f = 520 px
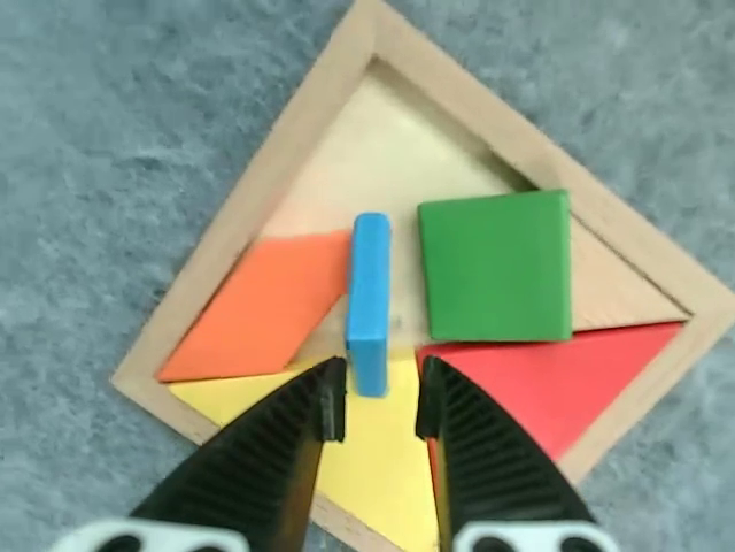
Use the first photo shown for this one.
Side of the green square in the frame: right.
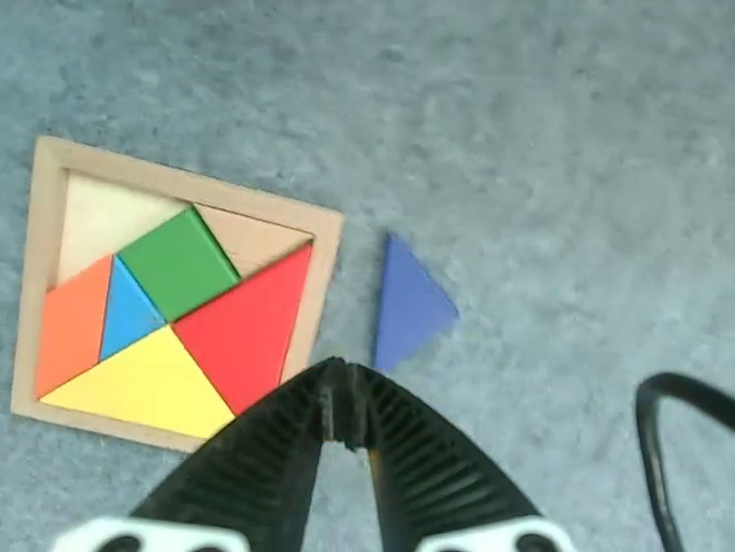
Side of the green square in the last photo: left.
